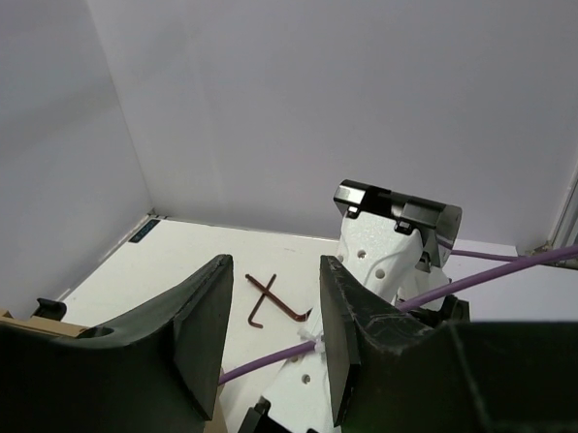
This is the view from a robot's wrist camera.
The estimated depth of the spot at column 426, row 221 from the camera is 29.7 centimetres.
Comparing how far the spot at column 534, row 273 and the spot at column 104, row 68 are from the camera, the farther is the spot at column 104, row 68.
The spot at column 207, row 245 has a depth from the camera of 96.2 centimetres.
